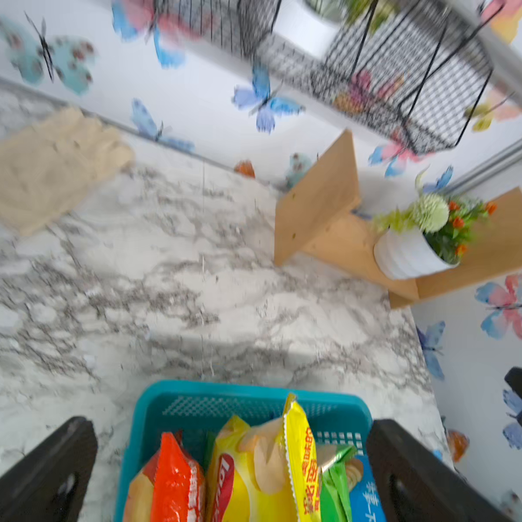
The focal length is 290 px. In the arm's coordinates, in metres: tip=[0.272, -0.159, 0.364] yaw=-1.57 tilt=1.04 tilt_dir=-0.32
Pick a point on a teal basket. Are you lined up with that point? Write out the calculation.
Teal basket: at (179, 405)
Where the gripper would land if it went straight down: (100, 435)
Gap right in the picture ≈ 0.080 m
Gap up in the picture ≈ 0.031 m
Picture right, in the arm's axes = (cos(yaw), sin(yaw)) = (cos(-1.57), sin(-1.57)) = (0.001, -1.000)
Picture up, in the arm's axes = (-sin(yaw), cos(yaw)) = (1.000, 0.001)
Move = gap right × picture right + gap up × picture up = 0.080 × (0.001, -1.000) + 0.031 × (1.000, 0.001) = (0.031, -0.080) m
Goal = tip + move = (0.272, -0.159) + (0.031, -0.080) = (0.303, -0.239) m
Length of the move = √(0.031² + (-0.080)²) = 0.086 m
Lined up (within 0.02 m)? 0.086 ≥ 0.02, so no
